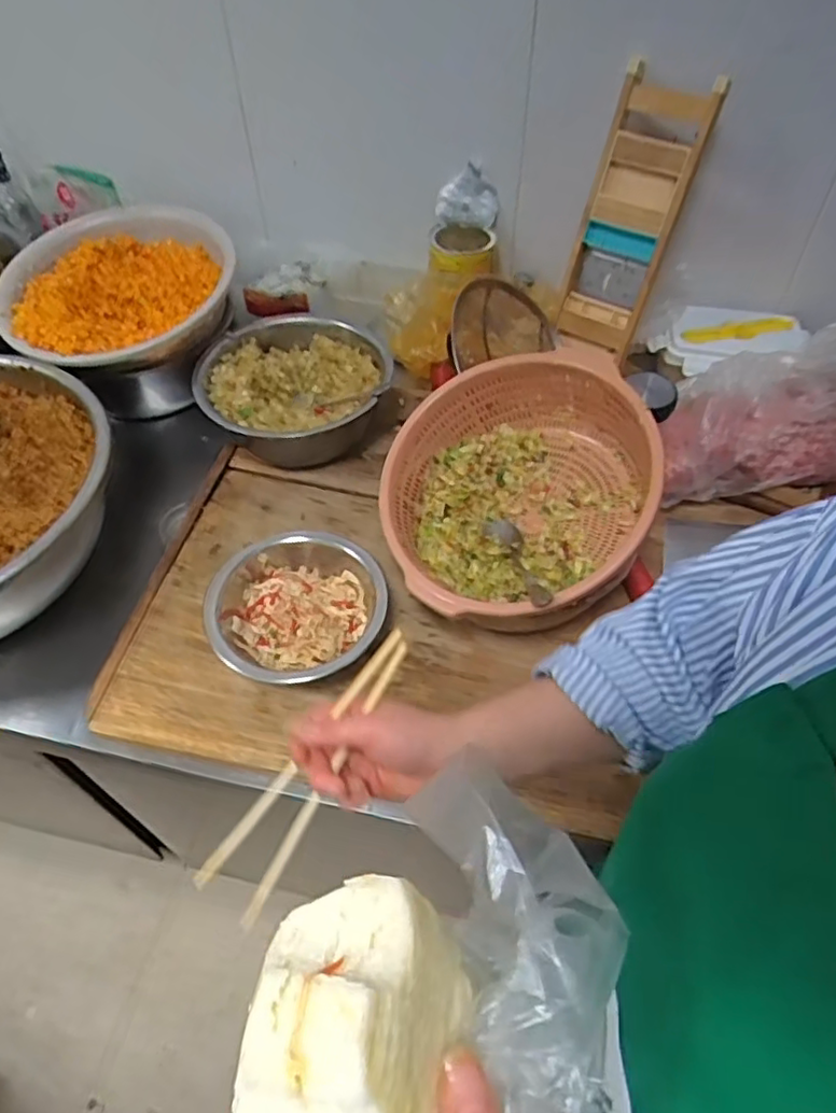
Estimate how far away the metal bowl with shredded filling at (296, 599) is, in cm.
72.0
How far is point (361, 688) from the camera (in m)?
0.442
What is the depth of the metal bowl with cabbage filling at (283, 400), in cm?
92.5
